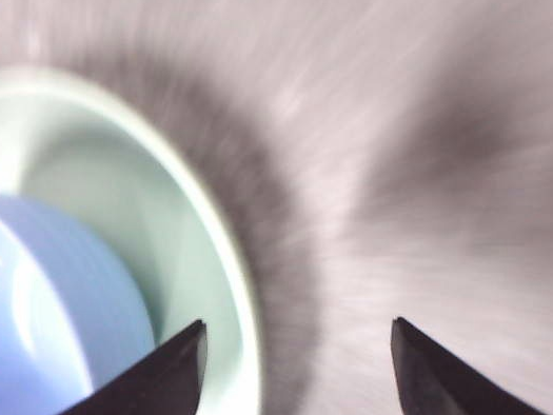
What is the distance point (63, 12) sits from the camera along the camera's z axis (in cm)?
18.9

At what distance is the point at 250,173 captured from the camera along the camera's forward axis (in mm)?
161

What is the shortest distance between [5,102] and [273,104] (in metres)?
0.102

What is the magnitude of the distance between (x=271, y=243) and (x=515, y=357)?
0.268ft

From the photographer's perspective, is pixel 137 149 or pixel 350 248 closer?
pixel 350 248

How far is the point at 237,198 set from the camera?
0.165 meters

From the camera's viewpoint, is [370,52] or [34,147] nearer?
[370,52]

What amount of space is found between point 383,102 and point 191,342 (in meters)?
0.084

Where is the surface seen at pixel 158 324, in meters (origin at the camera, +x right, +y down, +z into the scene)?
(-0.047, 0.047, 0.190)

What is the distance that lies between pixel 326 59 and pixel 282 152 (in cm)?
3.1

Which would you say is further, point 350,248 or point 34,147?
point 34,147

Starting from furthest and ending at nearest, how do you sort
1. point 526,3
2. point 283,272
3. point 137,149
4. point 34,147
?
point 34,147 → point 137,149 → point 283,272 → point 526,3

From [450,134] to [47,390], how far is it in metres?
0.200

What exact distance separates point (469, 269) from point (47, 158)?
17.3 centimetres

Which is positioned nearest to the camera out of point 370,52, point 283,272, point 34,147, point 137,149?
point 370,52

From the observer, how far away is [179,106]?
0.171m

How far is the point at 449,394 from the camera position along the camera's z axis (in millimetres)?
82

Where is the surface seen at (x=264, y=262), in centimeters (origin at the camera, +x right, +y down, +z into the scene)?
(-0.4, 1.9, 16.4)

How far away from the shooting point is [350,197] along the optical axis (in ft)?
0.479

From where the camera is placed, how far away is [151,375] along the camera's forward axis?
9.2 cm

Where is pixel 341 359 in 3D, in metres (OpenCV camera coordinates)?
(0.022, 0.051, 0.157)

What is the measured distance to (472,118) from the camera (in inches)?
4.98

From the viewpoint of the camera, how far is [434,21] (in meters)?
0.126
